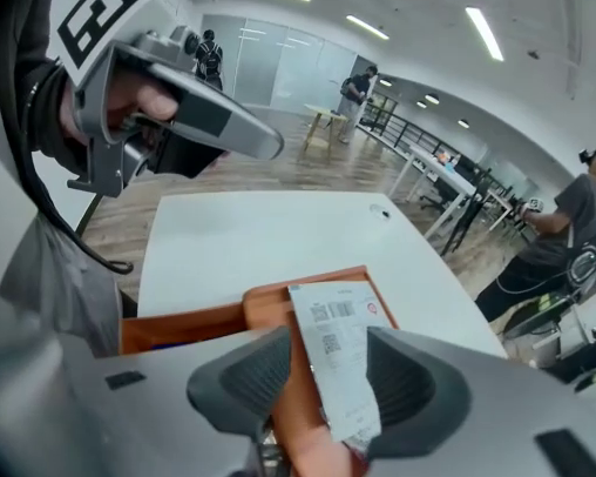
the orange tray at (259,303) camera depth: 0.156 m.
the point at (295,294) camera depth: 0.148 m.
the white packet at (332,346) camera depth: 0.119 m.
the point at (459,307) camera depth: 0.267 m.
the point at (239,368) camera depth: 0.066 m.
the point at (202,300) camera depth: 0.212 m.
